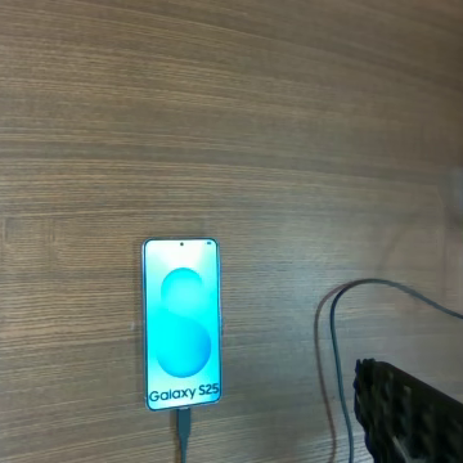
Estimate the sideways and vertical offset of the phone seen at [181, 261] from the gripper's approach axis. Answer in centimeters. The gripper should go 1.1 cm to the right and 11.2 cm down.
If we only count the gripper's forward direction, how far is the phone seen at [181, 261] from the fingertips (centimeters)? It's 24.7 cm.
